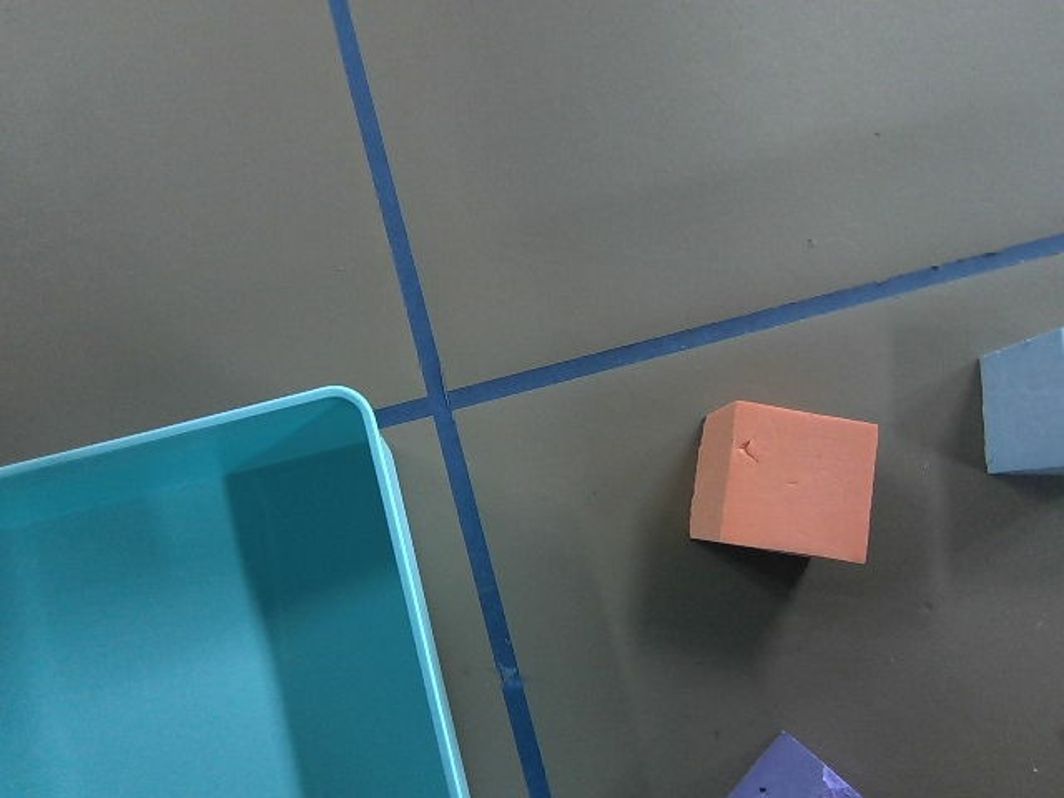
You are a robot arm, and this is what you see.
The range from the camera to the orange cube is 33 centimeters.
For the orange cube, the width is 8 centimeters.
